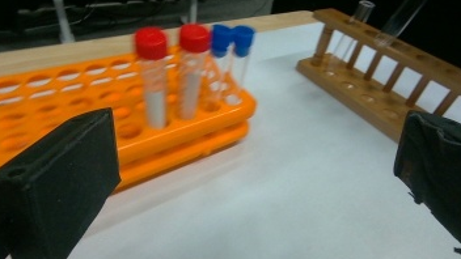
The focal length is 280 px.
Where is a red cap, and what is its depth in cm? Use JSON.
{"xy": [151, 41], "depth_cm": 16.3}
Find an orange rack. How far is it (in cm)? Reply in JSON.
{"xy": [8, 109], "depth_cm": 20.7}
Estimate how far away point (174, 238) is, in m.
0.196
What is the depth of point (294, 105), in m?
0.335
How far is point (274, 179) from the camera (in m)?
0.246
